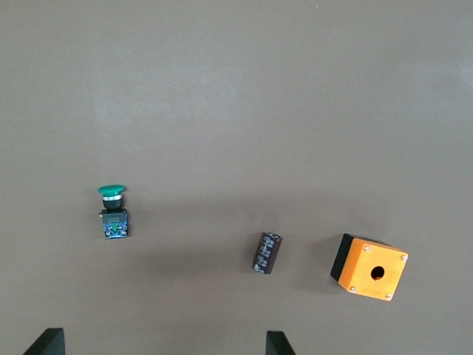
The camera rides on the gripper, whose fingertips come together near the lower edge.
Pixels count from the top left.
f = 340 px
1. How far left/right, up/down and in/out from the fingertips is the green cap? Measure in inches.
left: 4.0, up: 2.2, forward: 13.6
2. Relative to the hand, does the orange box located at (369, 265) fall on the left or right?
right
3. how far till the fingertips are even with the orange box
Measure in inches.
13.1
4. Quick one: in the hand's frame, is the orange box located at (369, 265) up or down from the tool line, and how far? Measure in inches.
down: 2.2
